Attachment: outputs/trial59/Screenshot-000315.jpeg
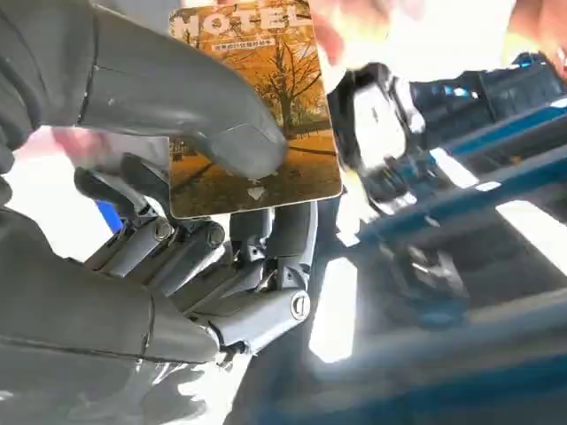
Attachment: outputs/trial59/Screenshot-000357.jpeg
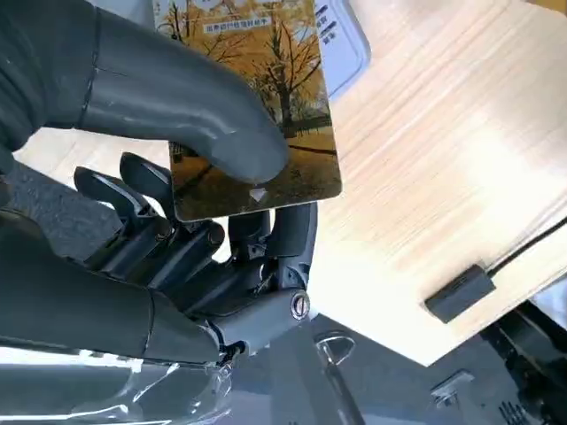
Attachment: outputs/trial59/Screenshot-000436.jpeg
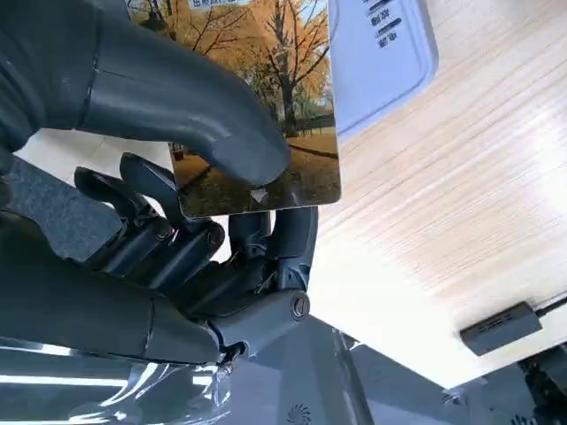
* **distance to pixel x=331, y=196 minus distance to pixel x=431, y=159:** -0.09 m.
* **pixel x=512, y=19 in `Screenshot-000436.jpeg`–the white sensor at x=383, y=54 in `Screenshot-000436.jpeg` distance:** 0.07 m.
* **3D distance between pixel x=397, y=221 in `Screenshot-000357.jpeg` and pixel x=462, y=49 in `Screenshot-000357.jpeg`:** 0.14 m.
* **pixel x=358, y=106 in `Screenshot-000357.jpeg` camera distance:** 0.24 m.
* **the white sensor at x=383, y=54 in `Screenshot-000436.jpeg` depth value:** 0.14 m.
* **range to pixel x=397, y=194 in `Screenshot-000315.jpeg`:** 2.47 m.
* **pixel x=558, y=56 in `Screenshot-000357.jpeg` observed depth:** 0.27 m.
